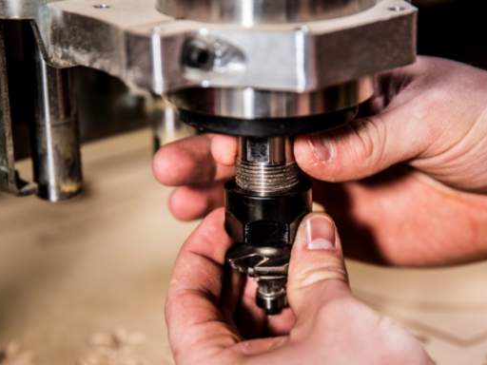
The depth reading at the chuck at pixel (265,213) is 40 centimetres.
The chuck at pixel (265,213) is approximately 3 centimetres in width.
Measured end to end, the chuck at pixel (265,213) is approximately 7 centimetres.
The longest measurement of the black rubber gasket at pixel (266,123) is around 7 centimetres.
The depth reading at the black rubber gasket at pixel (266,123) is 36 centimetres.
